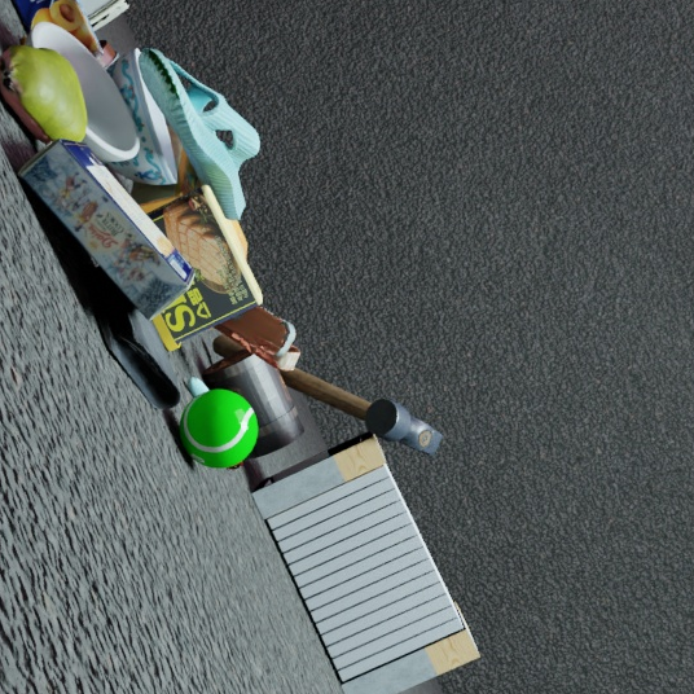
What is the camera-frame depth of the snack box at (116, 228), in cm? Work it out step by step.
Opposite edges: (41, 149), (175, 301)
Real size across the line of sight ~ 15.6 cm
Size in pixels = sqrt((175 - 41)**2 + (301 - 149)**2) = 203 px
Focal length ~ 1190 px
Depth = focal length * real size / size in pixels = 1190 * 15.6 / 203 = 91.4 cm
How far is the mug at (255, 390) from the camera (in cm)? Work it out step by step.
Opposite edges: (223, 358), (278, 449)
Real size across the line of sight ~ 12.2 cm
Size in pixels = sqrt((278 - 223)**2 + (449 - 358)**2) = 106 px
Depth = focal length * real size / size in pixels = 1190 * 12.2 / 106 = 137.0 cm
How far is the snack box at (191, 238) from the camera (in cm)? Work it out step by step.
Opposite edges: (170, 130), (229, 322)
Real size across the line of sight ~ 23.0 cm
Size in pixels = sqrt((229 - 170)**2 + (322 - 130)**2) = 201 px
Depth = focal length * real size / size in pixels = 1190 * 23.0 / 201 = 136.2 cm
